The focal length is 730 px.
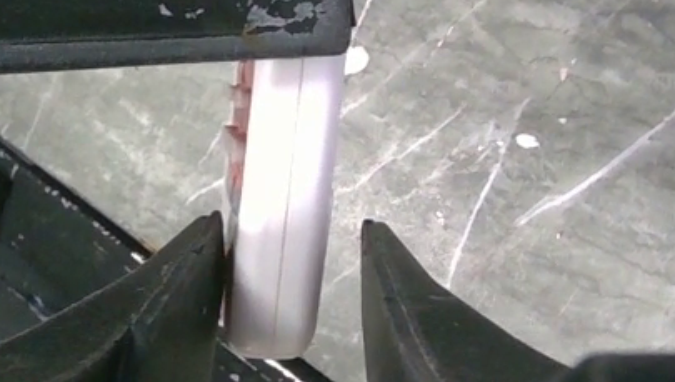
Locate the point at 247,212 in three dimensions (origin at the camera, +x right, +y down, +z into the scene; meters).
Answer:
(-0.016, 0.004, 0.128)

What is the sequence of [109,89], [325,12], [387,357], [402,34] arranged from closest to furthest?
[387,357], [325,12], [402,34], [109,89]

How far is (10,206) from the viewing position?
1.282 feet

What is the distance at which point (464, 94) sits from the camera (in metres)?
0.29

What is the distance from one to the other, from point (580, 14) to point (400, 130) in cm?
8.3

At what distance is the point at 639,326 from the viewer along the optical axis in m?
0.27

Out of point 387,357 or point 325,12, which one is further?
point 325,12

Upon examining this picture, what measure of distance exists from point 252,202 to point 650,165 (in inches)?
7.39

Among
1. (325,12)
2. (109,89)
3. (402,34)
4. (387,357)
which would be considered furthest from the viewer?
(109,89)

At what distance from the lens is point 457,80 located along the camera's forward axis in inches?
11.35

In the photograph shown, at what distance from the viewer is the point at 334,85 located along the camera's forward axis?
0.13 m

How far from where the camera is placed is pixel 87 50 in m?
0.11

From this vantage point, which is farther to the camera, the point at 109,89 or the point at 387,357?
the point at 109,89

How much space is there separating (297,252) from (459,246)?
17.5 cm

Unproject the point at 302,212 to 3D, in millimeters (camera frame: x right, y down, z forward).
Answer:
(-6, 4, 129)

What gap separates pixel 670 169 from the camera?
26.2 cm

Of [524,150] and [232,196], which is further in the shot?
[524,150]

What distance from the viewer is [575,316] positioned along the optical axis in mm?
281

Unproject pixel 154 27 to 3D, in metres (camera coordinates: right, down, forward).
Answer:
(-0.029, -0.026, 0.111)

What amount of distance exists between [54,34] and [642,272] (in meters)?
0.23

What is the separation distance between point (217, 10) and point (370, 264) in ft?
0.16

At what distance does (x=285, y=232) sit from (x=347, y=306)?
0.19 m

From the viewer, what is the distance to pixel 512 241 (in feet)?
0.94
